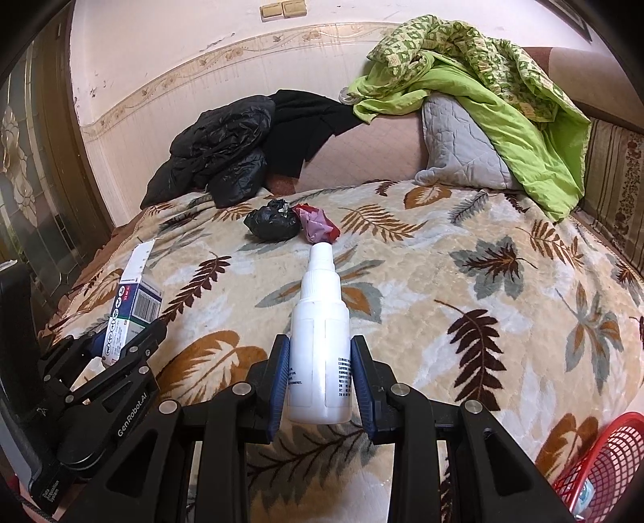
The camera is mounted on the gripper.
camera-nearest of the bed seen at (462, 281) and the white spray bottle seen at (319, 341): the white spray bottle
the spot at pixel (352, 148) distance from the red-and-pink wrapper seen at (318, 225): 397 mm
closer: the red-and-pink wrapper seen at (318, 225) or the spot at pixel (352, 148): the red-and-pink wrapper seen at (318, 225)
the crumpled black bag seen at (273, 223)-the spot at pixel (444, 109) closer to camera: the crumpled black bag seen at (273, 223)
